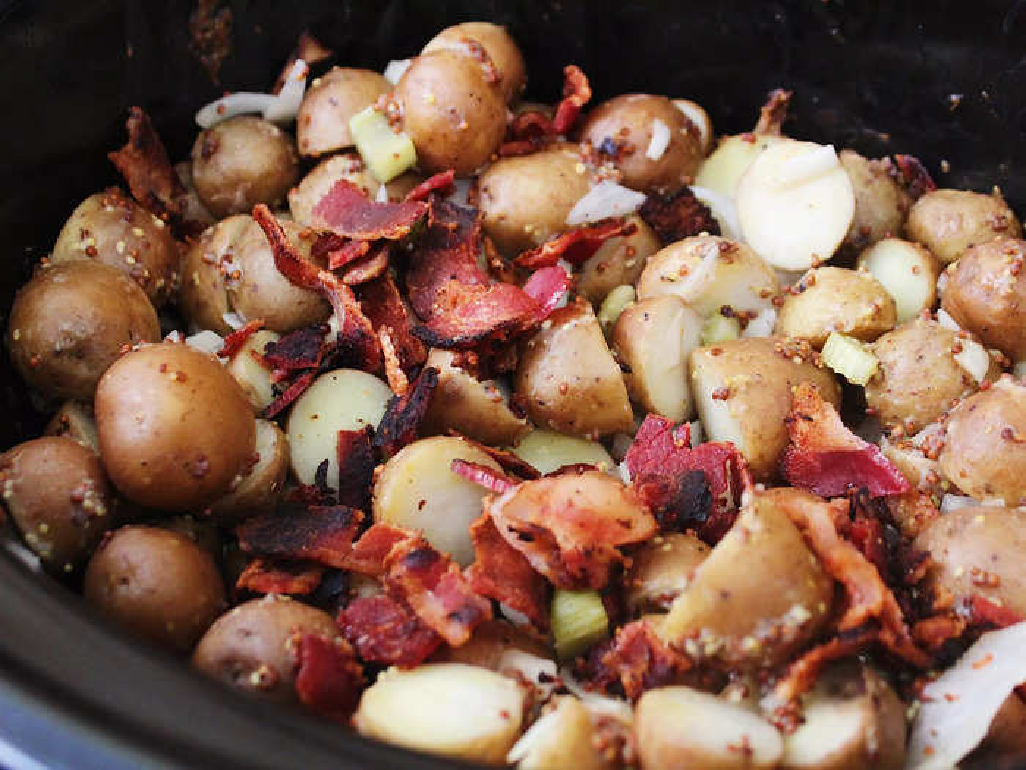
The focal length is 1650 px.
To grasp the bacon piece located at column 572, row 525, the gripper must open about 1.0 inches.
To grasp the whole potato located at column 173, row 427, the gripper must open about 1.5 inches.
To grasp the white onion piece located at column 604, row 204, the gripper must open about 0.4 inches.
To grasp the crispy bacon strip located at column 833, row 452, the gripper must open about 0.7 inches.
